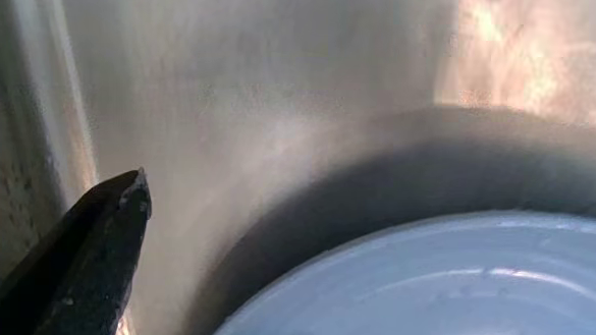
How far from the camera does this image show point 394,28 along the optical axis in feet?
0.550

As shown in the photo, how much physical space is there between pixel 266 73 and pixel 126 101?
0.036 meters

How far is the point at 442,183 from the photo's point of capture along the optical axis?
0.182 meters

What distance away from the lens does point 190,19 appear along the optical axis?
167mm

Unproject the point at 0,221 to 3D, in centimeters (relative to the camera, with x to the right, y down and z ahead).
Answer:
(-7.1, 1.3, 16.1)

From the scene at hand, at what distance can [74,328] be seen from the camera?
89mm

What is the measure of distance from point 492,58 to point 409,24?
0.92 inches

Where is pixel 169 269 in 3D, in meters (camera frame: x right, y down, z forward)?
(-0.037, 0.030, 0.192)

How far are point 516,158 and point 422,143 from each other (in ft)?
0.086

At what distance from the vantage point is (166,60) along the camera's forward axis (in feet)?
0.560

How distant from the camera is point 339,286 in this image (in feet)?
0.604

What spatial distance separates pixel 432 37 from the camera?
0.552ft

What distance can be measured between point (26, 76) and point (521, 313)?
0.489 feet

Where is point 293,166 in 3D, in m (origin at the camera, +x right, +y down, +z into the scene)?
(-0.001, 0.000, 0.181)

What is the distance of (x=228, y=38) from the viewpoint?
0.555 feet

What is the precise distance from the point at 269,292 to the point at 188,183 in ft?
0.125

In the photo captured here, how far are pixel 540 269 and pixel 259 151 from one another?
0.086m

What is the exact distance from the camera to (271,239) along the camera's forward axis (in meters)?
0.189
